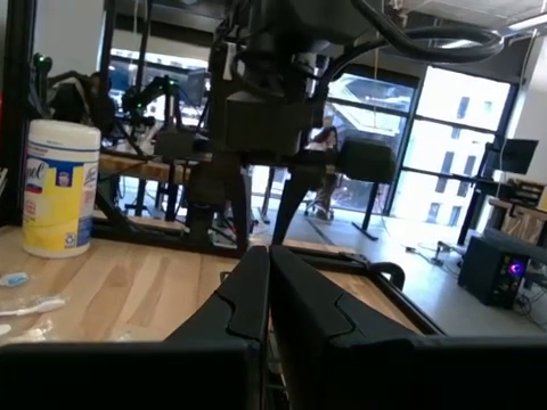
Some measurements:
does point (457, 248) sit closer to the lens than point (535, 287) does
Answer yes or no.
No.
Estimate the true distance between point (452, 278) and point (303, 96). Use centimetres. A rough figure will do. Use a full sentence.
From point (452, 278) to point (303, 96) it is 372 cm.
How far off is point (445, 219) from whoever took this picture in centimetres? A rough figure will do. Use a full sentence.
In this image, the depth of point (445, 219) is roughly 530 cm.
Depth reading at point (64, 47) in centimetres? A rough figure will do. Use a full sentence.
The image puts point (64, 47) at a depth of 325 cm.
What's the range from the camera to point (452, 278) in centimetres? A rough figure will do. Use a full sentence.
The camera depth at point (452, 278) is 354 cm.
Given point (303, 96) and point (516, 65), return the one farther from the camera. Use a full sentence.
In terms of distance to the camera, between point (303, 96) and point (516, 65) the larger belongs to point (516, 65).
